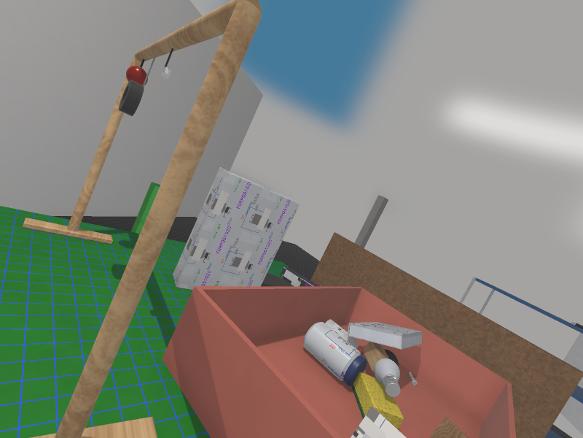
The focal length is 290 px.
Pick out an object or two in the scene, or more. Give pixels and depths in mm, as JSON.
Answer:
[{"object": "book", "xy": [385, 334], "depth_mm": 616}, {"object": "jar", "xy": [334, 352], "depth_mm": 563}, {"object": "bulb", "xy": [388, 376], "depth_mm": 522}]

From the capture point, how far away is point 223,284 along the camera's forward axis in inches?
26.89

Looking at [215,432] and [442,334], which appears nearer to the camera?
[215,432]

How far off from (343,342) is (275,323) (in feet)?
0.467

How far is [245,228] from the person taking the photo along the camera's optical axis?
0.664 m

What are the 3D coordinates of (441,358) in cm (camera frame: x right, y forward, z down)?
(37.5, 72.1, 34.6)

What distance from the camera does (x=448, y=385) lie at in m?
0.703

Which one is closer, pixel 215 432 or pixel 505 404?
pixel 215 432

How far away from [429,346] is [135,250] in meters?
0.761

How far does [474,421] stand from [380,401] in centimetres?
34.7

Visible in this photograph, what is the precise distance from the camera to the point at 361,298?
0.867 m

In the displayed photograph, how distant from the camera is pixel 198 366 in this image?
1.224 ft

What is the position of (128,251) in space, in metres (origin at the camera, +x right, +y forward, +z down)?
(-0.387, 0.688, 0.077)

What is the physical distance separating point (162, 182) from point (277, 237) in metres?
0.498

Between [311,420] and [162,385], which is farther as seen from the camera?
[162,385]

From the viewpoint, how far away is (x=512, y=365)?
84.7 centimetres

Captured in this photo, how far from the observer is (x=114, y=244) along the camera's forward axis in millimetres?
688

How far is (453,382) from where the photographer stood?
698 millimetres
